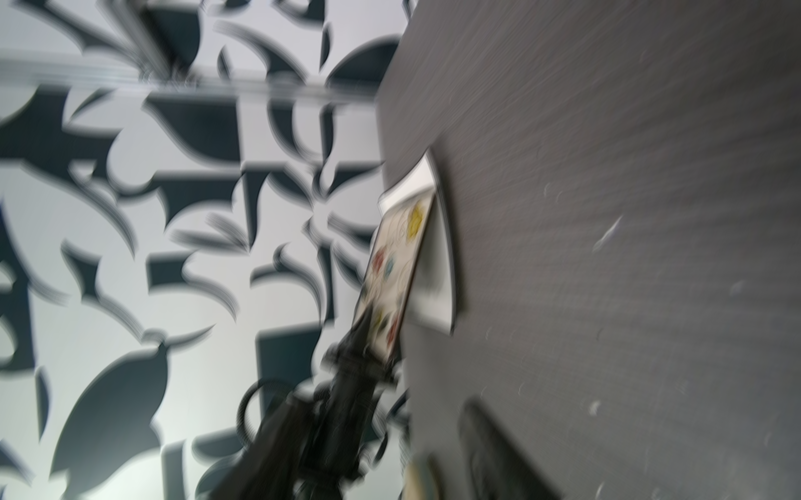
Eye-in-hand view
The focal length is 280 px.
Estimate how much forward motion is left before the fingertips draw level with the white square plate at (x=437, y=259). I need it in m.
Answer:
0.271m ahead.
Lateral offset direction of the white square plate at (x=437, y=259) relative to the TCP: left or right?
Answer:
From what I can see, right.
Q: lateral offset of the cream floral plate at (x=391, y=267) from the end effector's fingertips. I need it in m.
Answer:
I'd say 0.016m right.
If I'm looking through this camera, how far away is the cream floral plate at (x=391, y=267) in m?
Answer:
Somewhere near 0.423m.
